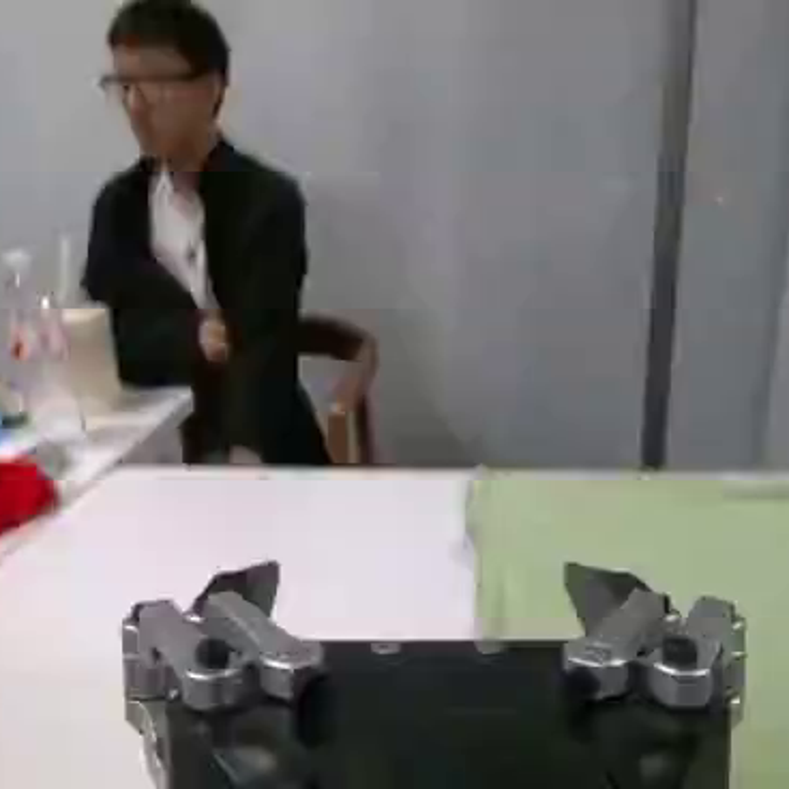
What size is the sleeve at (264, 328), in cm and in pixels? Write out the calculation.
True size ≈ 37.1 cm
Edges: (255, 450), (275, 202)
Apparent size = √((275 − 255)² + (450 − 202)²) = 249 px
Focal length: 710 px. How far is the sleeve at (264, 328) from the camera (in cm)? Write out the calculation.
Distance = focal length × true size ÷ apparent size = 710 × 37.1 ÷ 249 = 105.8 cm
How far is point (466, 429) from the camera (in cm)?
202.6
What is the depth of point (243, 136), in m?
1.860
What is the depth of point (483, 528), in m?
0.609
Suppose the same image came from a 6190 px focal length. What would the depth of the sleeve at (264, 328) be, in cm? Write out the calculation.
Distance = focal length × true size ÷ apparent size = 6190 × 37.1 ÷ 249 = 922.3 cm
